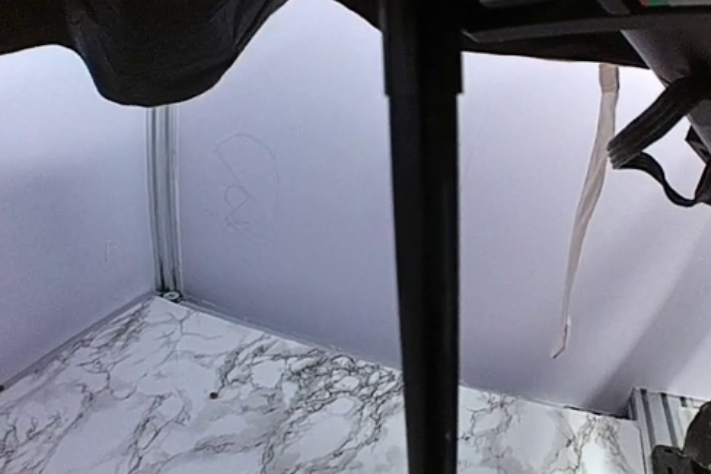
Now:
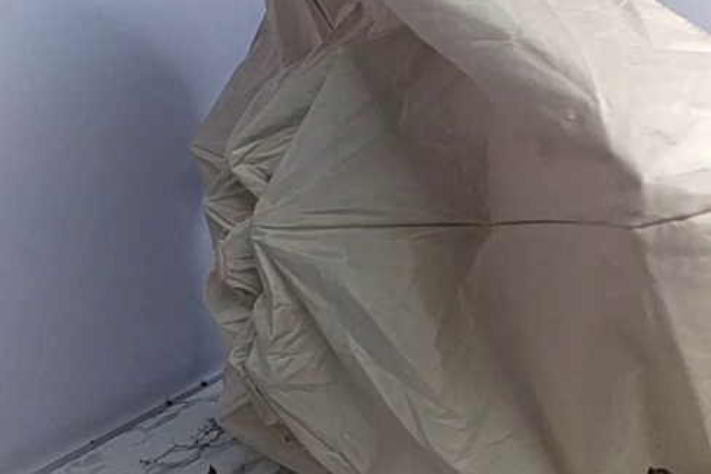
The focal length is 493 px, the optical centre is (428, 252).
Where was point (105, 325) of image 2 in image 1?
out of view
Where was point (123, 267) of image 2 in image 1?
out of view
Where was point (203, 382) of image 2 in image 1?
out of view
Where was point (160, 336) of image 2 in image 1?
out of view
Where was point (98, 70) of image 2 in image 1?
out of view
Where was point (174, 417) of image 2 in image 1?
out of view
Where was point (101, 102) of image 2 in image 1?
out of view
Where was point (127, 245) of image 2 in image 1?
out of view
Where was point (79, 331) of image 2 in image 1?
out of view
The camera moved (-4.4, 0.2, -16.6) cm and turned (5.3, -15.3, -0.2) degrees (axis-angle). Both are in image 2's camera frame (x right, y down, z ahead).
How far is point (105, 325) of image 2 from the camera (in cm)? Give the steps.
In image 1: out of view, so can't triangulate
Depth ≈ 54.6 cm
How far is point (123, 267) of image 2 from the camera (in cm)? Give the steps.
In image 1: out of view, so can't triangulate
Depth ≈ 56.3 cm
